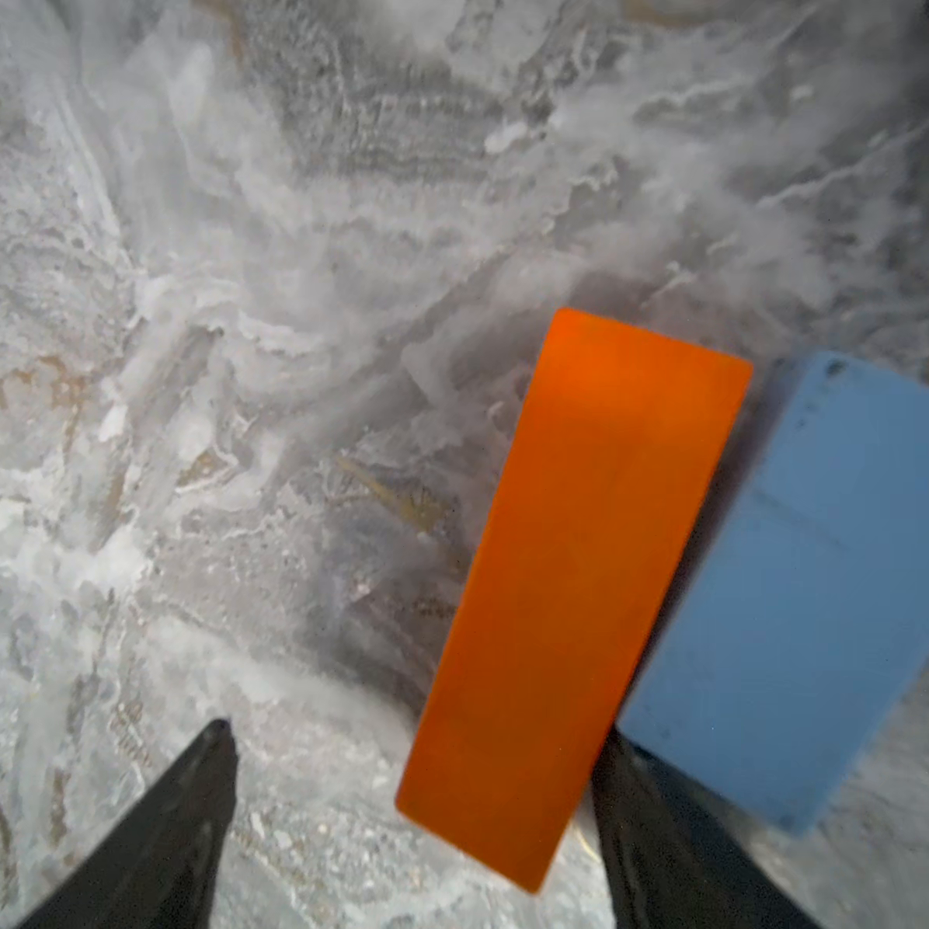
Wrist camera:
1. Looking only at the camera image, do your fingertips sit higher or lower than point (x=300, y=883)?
higher
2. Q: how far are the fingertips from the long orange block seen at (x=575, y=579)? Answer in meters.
~0.043 meters
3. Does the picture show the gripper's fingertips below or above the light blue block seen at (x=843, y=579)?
below
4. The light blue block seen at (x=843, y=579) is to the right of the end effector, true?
yes
